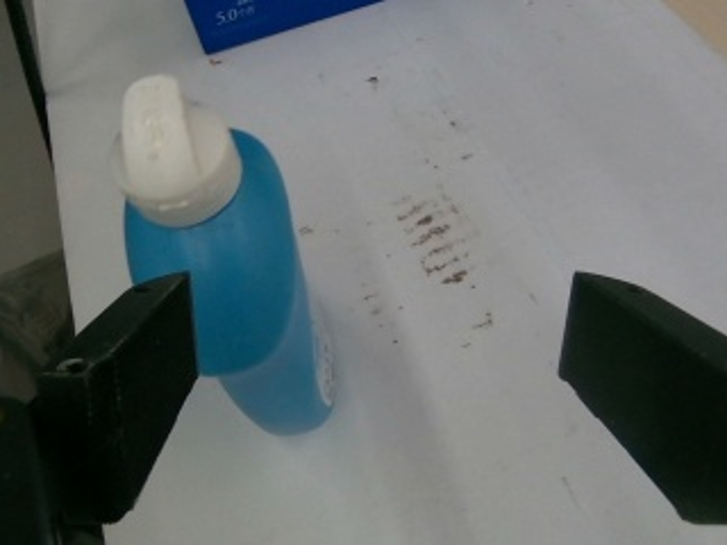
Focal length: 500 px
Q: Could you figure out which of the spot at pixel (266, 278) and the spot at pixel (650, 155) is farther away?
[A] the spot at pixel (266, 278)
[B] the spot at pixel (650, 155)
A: [B] the spot at pixel (650, 155)
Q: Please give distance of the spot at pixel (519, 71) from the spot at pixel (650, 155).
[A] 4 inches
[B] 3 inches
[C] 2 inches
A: [A] 4 inches
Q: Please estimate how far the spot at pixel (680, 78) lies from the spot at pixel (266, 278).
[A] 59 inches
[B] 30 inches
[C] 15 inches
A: [C] 15 inches
